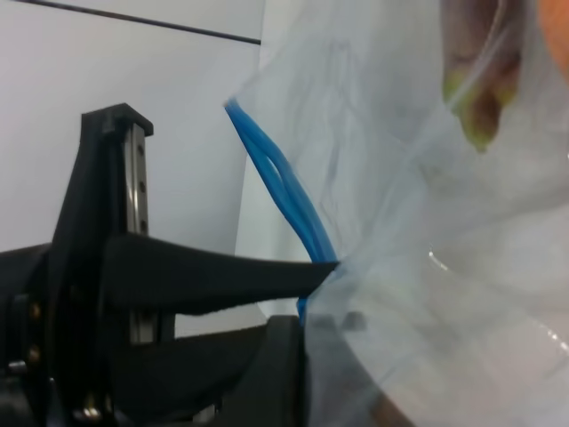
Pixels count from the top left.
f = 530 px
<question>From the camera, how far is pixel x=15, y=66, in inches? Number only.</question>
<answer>27.7</answer>
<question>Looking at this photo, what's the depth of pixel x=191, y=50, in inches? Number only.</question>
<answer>29.5</answer>
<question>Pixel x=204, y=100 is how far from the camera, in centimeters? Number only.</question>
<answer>77.3</answer>
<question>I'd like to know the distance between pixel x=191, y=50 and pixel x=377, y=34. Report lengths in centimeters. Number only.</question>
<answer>38.8</answer>
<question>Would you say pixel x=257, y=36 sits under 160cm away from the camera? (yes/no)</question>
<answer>Yes</answer>
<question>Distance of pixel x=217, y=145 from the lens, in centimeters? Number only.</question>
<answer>79.5</answer>
